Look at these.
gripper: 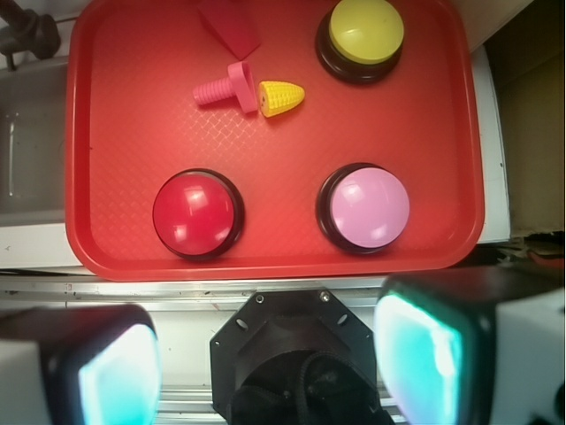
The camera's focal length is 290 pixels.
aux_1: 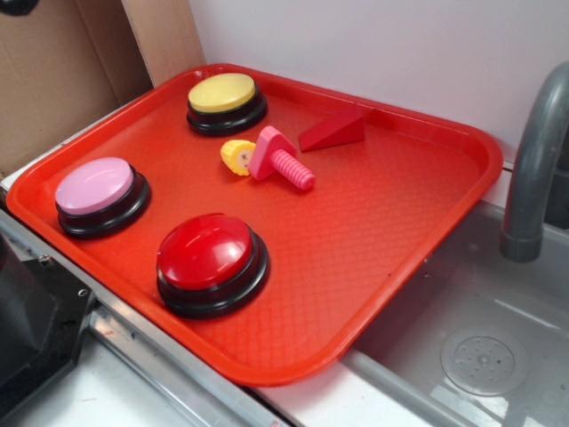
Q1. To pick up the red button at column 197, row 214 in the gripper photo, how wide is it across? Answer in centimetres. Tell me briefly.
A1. Just about 8.2 centimetres.

